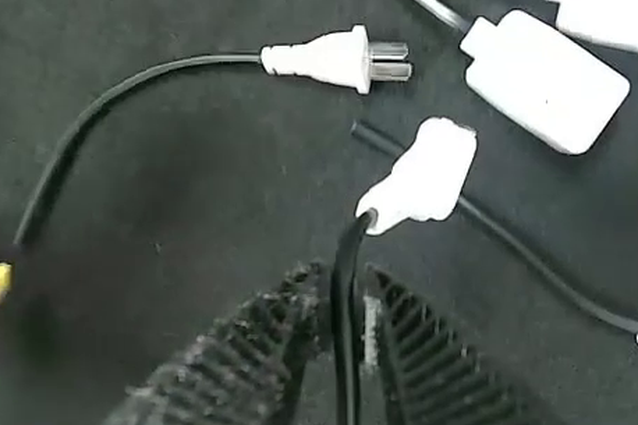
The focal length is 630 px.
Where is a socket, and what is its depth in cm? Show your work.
Position in the image: (546, 78)
Endpoints: (471, 30), (604, 124)
Size in the image = √((604 - 471)² + (124 - 30)²) = 163 px
Actual size ≈ 5.6 cm
Distance from the camera = focal length · actual size / size in the image = 630 · 5.6 / 163 = 21.6 cm
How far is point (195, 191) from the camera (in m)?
0.245
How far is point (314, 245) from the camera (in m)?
0.246
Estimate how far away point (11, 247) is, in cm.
25.1
